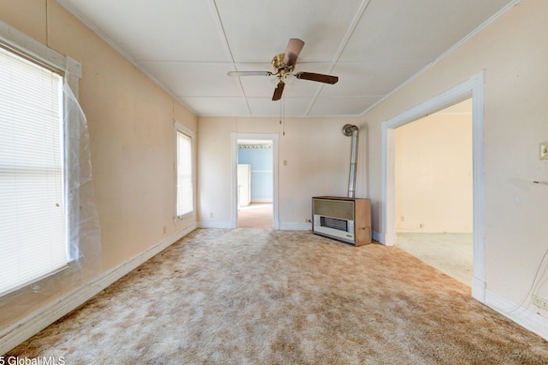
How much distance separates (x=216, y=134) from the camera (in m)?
4.44

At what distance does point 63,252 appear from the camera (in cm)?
160

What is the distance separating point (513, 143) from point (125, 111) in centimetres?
358

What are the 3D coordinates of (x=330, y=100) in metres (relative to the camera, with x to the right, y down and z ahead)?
(0.96, -1.39, 3.49)

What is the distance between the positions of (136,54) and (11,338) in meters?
2.54

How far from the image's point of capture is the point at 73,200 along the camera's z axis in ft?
5.40

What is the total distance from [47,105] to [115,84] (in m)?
0.79

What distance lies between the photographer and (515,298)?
160 cm

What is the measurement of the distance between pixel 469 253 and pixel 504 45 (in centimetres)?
271

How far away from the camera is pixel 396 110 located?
3.10 meters

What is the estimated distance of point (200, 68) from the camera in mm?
2460

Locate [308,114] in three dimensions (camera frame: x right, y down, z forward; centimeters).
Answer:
(70, -141, 428)

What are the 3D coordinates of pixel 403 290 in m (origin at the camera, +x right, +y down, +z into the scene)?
(1.26, 1.05, 2.05)

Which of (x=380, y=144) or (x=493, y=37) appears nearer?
(x=493, y=37)

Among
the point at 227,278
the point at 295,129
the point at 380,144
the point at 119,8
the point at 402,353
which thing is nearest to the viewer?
the point at 402,353

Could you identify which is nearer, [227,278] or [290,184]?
[227,278]

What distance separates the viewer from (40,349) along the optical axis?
4.20 feet

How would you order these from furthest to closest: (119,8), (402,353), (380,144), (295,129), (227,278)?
(295,129) > (380,144) > (227,278) > (119,8) > (402,353)

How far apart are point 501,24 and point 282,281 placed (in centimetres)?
291

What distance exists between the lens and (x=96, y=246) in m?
1.85

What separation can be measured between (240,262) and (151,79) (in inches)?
107

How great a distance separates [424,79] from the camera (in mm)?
2500

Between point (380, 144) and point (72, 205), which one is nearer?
point (72, 205)
